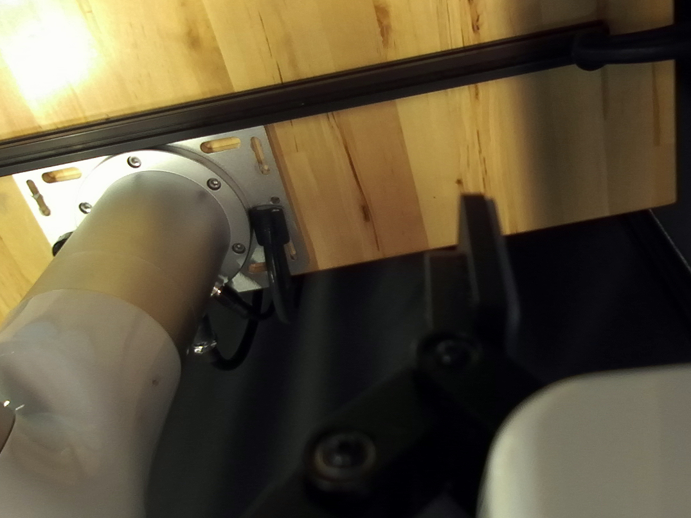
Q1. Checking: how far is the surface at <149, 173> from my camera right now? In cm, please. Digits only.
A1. 48.1

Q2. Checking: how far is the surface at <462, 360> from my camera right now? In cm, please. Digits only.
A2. 10.1

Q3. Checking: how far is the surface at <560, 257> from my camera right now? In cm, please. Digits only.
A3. 70.8

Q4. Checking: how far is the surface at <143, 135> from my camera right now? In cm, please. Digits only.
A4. 48.6

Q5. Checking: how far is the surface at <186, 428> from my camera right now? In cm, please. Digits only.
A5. 63.1

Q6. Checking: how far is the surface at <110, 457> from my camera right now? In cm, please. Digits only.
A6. 30.7

